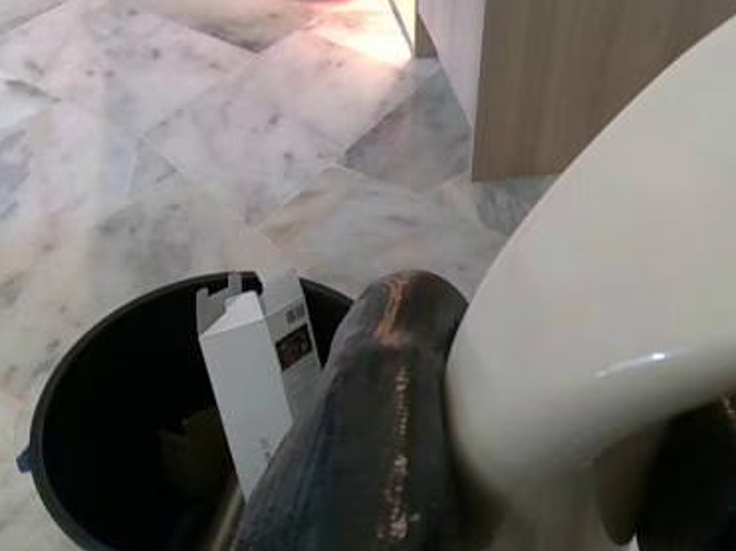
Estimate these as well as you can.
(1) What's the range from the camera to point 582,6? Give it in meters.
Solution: 1.127 meters
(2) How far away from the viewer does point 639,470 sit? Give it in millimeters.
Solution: 74 millimeters
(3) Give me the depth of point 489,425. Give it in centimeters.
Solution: 6.3 centimeters
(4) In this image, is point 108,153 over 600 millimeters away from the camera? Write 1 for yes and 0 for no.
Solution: 1
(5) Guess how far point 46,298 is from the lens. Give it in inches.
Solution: 45.2 inches
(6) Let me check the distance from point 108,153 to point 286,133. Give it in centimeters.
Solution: 29.3 centimeters
